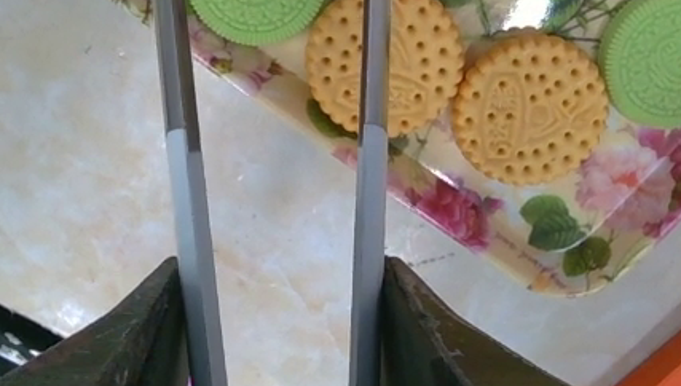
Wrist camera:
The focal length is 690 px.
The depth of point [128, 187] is 242 mm.
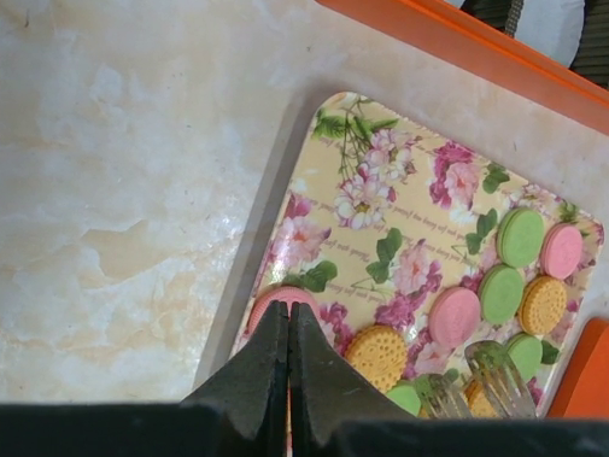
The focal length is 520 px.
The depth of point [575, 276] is 436 mm.
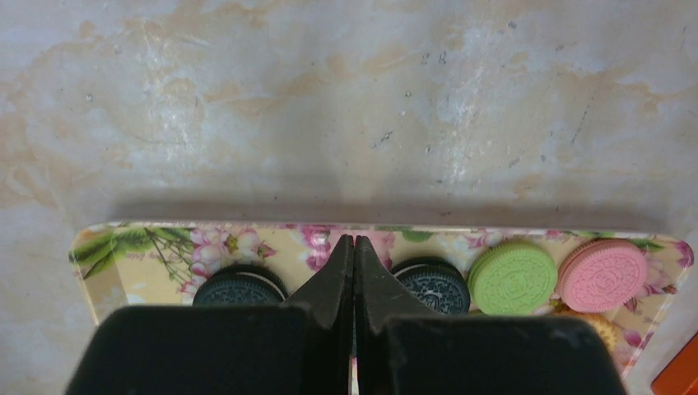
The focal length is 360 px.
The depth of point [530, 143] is 158 mm.
